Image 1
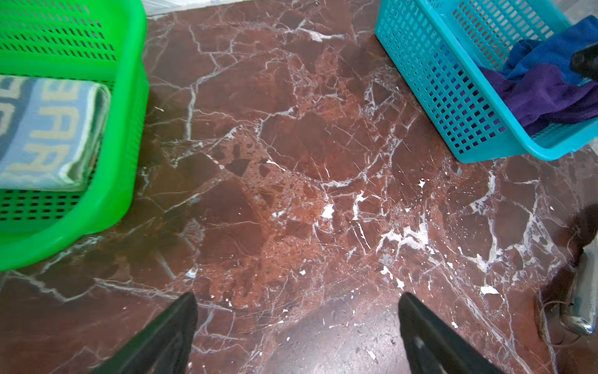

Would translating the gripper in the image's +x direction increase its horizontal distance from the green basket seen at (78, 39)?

Yes

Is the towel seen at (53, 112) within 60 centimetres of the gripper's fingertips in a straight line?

Yes

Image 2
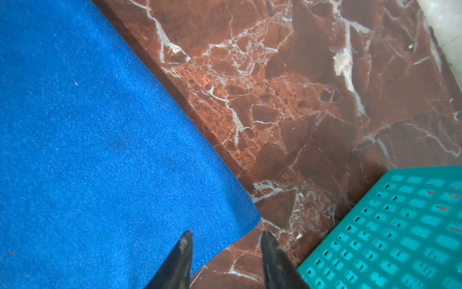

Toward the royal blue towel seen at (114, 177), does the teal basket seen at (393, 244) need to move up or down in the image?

up

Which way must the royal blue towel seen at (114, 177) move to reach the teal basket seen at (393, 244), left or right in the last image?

right

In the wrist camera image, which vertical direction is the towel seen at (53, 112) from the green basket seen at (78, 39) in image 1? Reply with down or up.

down

